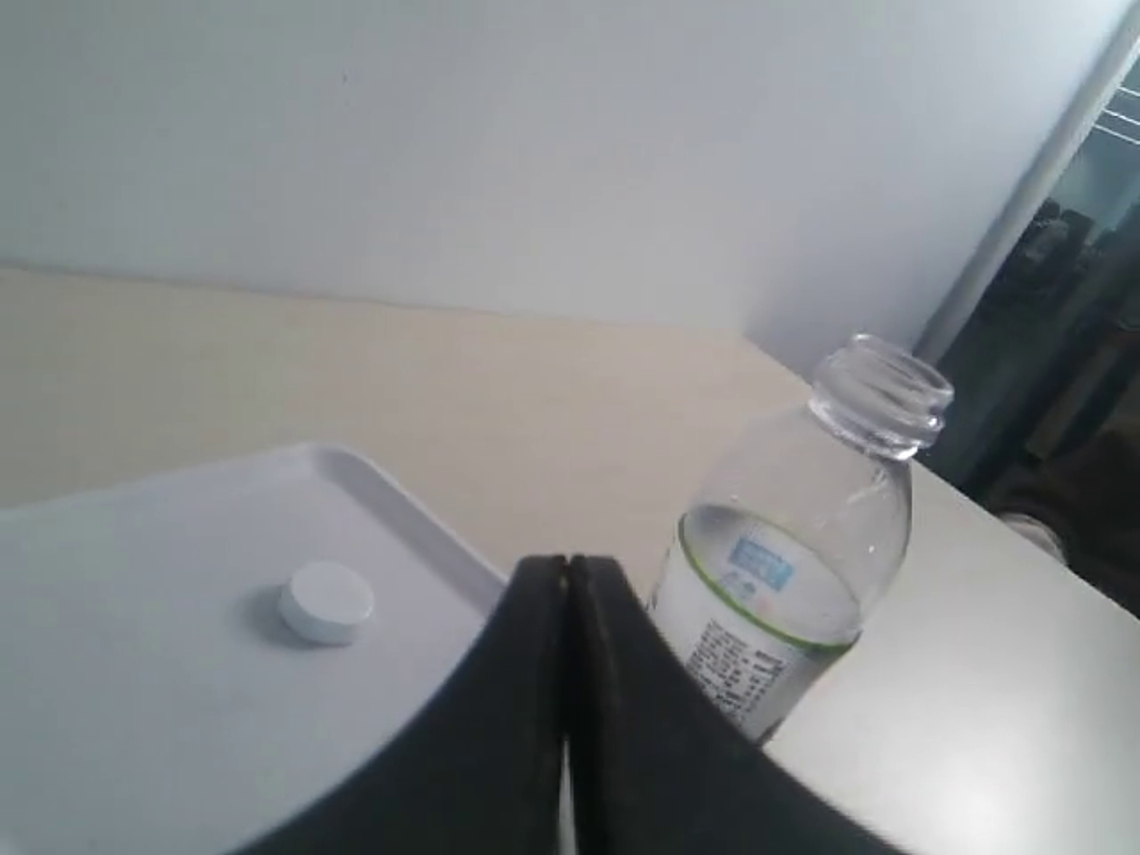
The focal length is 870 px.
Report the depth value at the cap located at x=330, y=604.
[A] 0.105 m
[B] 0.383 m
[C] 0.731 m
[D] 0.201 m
B
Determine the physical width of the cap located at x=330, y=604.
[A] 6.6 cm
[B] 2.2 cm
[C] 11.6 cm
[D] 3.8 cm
D
